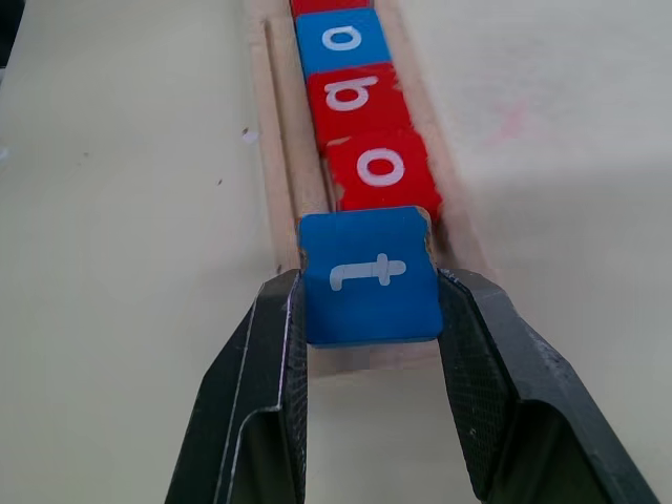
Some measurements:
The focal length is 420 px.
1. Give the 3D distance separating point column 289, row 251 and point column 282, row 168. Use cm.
2.9
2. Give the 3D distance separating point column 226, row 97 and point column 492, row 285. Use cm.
11.6
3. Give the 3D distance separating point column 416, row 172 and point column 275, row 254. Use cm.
4.9
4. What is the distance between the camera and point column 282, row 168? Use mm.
133
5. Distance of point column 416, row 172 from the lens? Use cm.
12.6
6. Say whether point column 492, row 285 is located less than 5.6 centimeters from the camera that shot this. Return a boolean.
False
